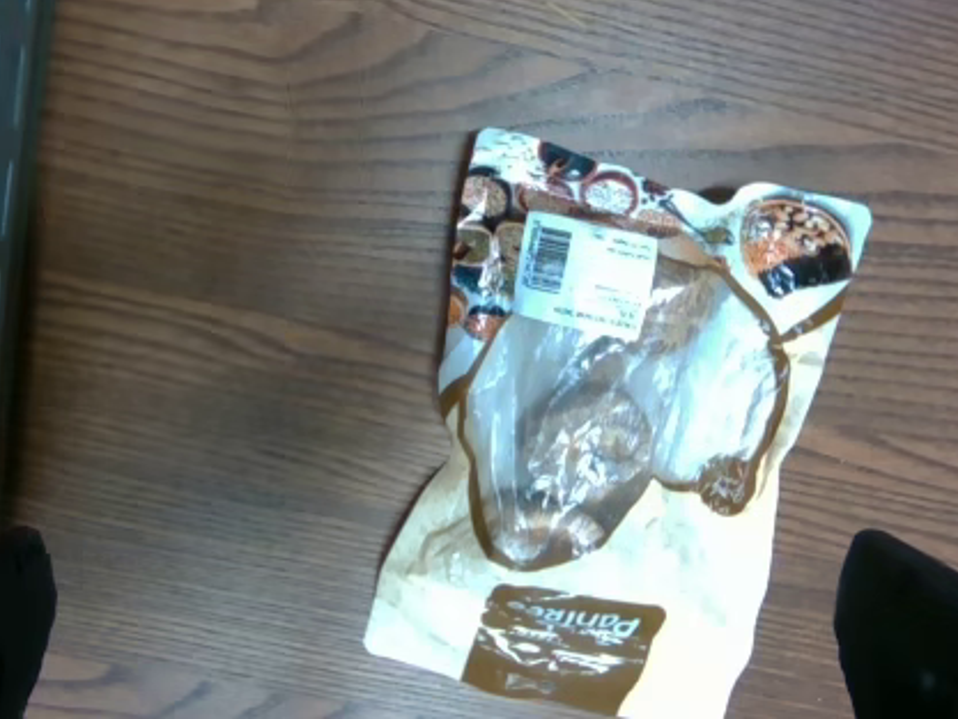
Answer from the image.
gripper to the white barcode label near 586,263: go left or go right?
right
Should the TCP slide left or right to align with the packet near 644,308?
right
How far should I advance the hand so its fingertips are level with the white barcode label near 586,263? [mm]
191 mm
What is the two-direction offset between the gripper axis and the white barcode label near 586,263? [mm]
right by 57 mm; down by 37 mm
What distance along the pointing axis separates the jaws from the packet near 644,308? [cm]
18.4 cm
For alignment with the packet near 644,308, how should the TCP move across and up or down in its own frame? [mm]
right by 79 mm; down by 52 mm
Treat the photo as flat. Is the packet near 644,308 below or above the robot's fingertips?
above
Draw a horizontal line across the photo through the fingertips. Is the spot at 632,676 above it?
no
